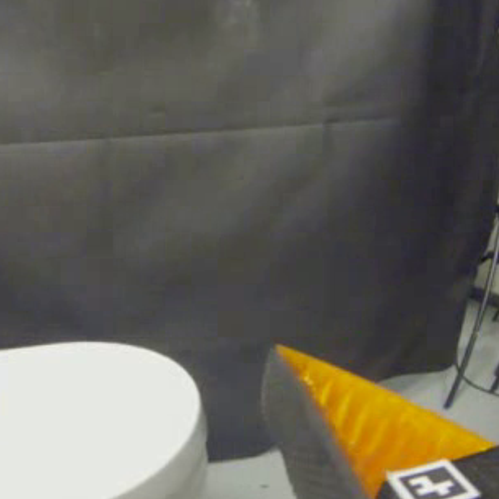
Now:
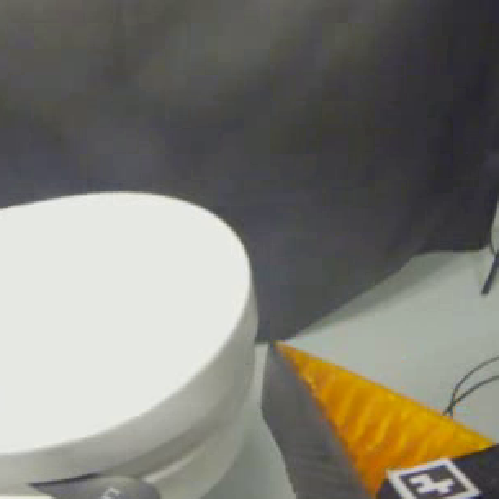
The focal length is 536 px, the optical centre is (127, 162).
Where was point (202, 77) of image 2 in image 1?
[179, 237]
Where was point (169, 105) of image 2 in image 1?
[150, 261]
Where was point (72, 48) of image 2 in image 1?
[66, 210]
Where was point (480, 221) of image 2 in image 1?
[445, 344]
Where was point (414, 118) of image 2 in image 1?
[374, 264]
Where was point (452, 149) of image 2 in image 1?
[412, 288]
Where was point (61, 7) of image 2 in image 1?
[57, 173]
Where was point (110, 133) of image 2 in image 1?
[98, 285]
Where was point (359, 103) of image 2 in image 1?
[321, 255]
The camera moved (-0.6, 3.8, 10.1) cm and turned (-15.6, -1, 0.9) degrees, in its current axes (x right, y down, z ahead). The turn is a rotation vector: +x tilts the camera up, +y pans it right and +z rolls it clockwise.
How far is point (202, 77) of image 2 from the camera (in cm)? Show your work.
Same point in image 1: (179, 237)
Lens distortion: too large to triangulate
Depth ≈ 70.4 cm
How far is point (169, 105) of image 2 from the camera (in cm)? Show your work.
Same point in image 1: (150, 261)
Lens distortion: too large to triangulate
Depth ≈ 72.3 cm
